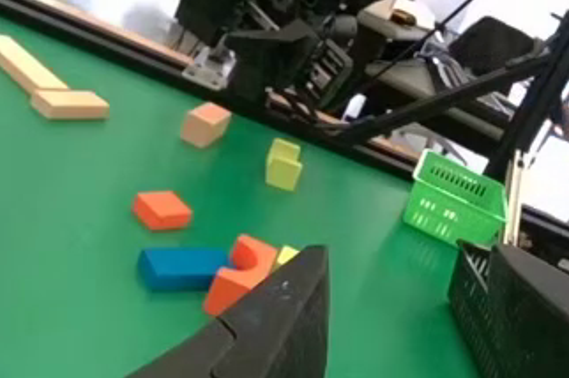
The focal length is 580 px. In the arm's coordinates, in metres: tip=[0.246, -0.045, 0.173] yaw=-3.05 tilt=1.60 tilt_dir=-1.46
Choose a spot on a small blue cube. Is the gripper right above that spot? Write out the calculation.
Small blue cube: at (175, 269)
Where the gripper would land: below the image
Gap right in the image ≈ -0.066 m
Gap up in the image ≈ 0.231 m
Image right, in the arm's axes = (cos(yaw), sin(yaw)) = (cos(-3.05), sin(-3.05)) = (-0.996, -0.091)
Image up, in the arm's axes = (-sin(yaw), cos(yaw)) = (0.091, -0.996)
Move = gap right × image right + gap up × image up = -0.066 × (-0.996, -0.091) + 0.231 × (0.091, -0.996) = (0.087, -0.224) m
Target = tip + move = (0.246, -0.045) + (0.087, -0.224) = (0.333, -0.269) m
Length of the move = √(0.087² + (-0.224)²) = 0.240 m
Lined up (within 0.02 m)? 0.240 ≥ 0.02, so no
